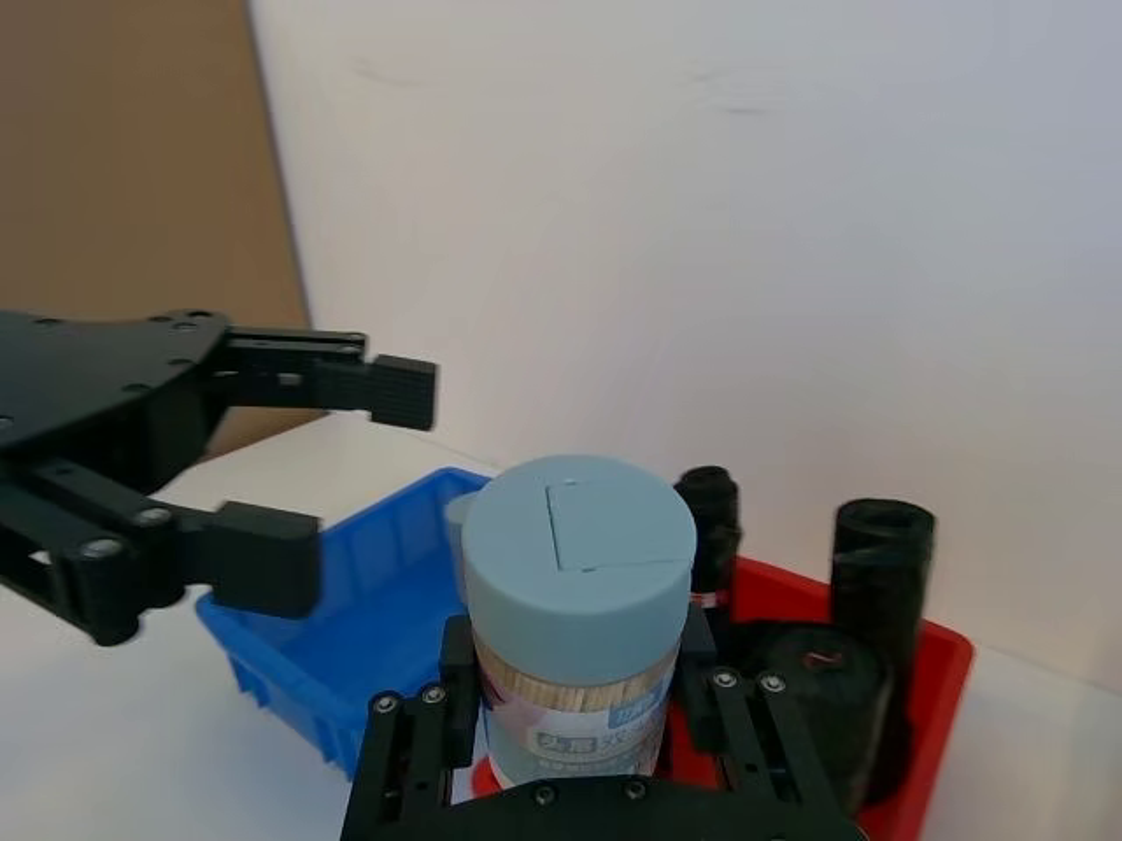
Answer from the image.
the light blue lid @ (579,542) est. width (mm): 41
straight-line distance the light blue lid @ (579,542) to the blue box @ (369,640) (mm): 433
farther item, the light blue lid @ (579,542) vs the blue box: blue box
